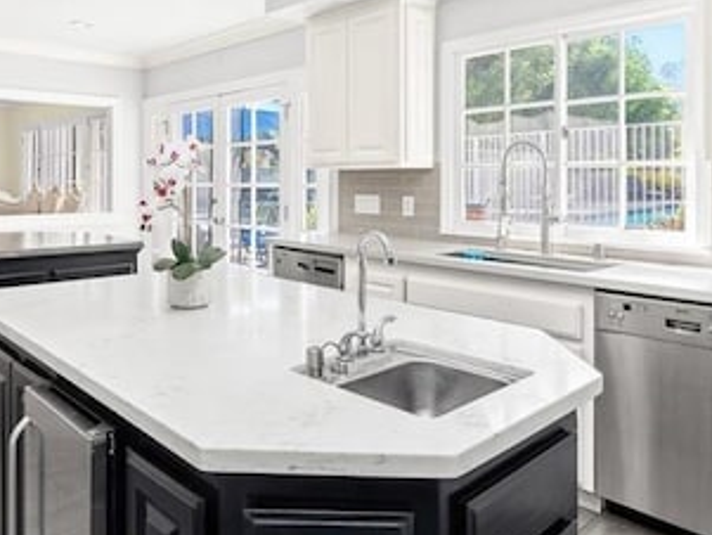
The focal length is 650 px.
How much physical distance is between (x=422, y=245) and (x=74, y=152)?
6827mm

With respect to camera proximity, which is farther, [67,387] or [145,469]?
[67,387]

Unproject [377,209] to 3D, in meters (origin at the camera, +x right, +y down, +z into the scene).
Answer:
(0.12, -0.40, 4.28)

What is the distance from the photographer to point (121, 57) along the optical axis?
615 cm

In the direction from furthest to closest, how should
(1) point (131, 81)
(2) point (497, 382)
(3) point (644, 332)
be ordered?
(1) point (131, 81)
(3) point (644, 332)
(2) point (497, 382)

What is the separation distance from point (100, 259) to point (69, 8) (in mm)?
2106

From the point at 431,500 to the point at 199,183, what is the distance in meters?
5.24

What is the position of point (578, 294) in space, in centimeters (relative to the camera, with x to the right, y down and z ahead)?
(84, 8, 262)

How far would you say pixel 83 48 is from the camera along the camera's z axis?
5781 millimetres

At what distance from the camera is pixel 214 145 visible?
5.68 metres

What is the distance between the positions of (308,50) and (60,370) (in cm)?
309

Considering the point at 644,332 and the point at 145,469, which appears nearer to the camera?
the point at 145,469

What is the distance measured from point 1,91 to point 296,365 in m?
5.27

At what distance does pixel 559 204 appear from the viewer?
3.38m

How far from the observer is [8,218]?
6.57 m

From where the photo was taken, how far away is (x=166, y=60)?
605 centimetres

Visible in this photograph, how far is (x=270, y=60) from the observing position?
5.07 m

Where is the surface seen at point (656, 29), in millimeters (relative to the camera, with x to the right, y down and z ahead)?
(1352, -1094, 2968)

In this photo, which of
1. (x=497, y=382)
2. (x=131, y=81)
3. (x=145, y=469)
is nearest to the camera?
(x=145, y=469)

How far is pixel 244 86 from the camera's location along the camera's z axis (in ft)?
17.3

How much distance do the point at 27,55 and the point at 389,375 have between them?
547cm

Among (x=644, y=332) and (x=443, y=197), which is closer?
(x=644, y=332)

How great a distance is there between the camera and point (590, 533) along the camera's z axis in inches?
102
